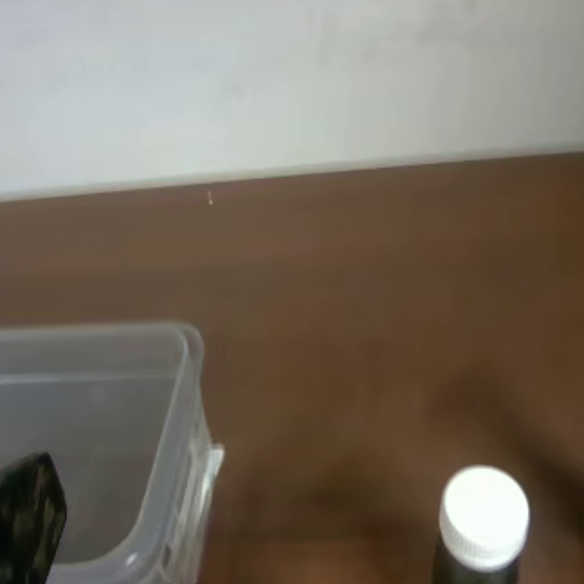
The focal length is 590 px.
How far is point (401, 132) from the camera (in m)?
0.615
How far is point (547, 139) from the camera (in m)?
0.623
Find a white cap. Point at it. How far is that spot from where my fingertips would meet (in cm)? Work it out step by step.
Where the fingertips would meet: at (341, 484), depth ≈ 9.5 cm
White cap: at (485, 503), depth ≈ 19.6 cm
Forward = object depth - fingertip depth = 19.6 - 9.5 = 10.1 cm
Right of the fingertips ≈ 4.8 cm
Down from the fingertips ≈ 4.4 cm
Distance = sqrt(forward^2 + right^2 + down^2) = sqrt(10.1^2 + 4.8^2 + 4.4^2) = 12.0 cm
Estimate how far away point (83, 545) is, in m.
0.312
